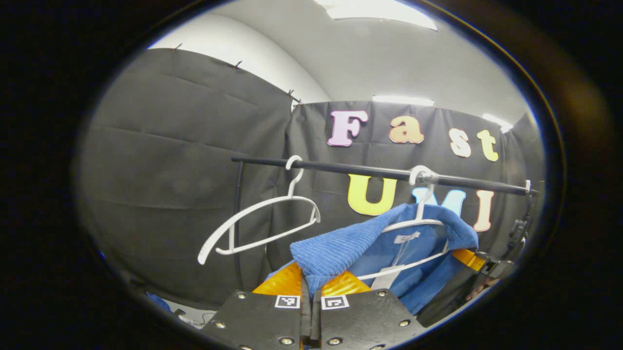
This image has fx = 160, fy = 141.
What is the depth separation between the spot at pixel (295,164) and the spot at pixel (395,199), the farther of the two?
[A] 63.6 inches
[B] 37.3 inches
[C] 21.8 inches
C
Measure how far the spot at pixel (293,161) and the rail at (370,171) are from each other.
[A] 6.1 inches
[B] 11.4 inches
A
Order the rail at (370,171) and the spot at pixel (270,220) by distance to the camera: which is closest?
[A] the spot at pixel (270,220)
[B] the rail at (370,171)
B
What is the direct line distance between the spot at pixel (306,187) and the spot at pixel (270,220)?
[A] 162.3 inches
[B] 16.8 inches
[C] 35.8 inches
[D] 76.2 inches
B
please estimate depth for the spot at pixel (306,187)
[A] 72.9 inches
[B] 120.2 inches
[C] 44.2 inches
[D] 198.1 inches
C
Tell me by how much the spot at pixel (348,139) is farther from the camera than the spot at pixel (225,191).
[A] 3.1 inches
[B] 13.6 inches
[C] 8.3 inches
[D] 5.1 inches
C
